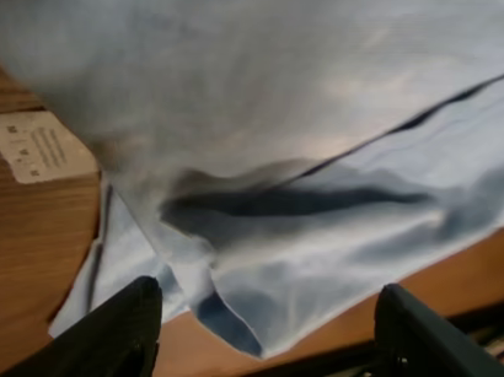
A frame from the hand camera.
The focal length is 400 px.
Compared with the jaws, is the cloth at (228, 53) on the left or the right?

Left

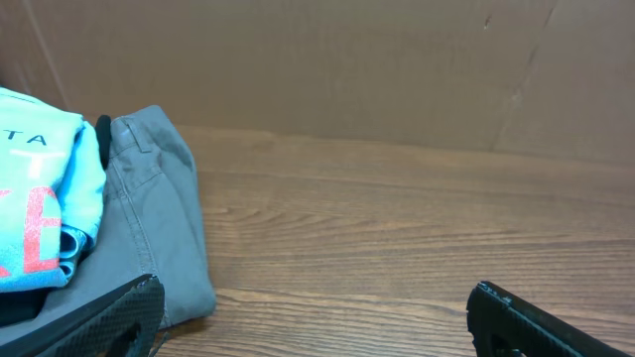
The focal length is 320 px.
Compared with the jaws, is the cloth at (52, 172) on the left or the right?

Left

